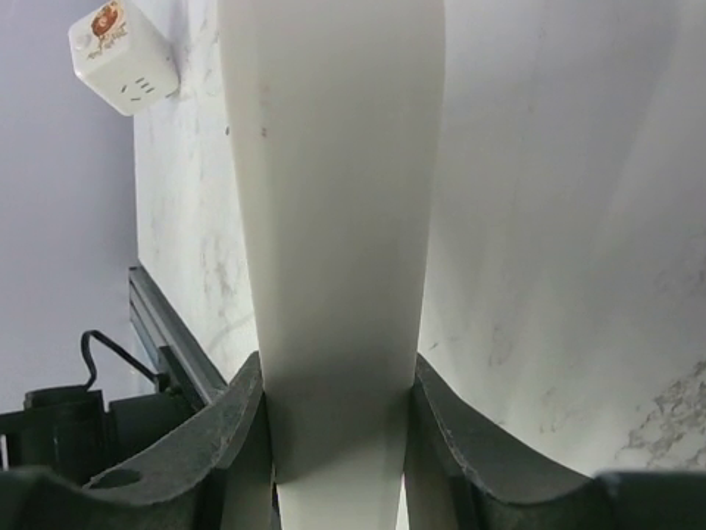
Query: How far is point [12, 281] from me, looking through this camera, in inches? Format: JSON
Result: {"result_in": 27.0}
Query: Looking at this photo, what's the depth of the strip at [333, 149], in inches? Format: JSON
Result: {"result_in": 3.3}
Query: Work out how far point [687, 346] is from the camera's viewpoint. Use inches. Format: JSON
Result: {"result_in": 4.8}
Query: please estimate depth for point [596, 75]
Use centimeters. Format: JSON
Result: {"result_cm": 13.8}
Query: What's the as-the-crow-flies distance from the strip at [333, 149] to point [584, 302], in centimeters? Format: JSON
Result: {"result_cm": 9.0}
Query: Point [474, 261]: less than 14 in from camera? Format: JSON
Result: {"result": true}
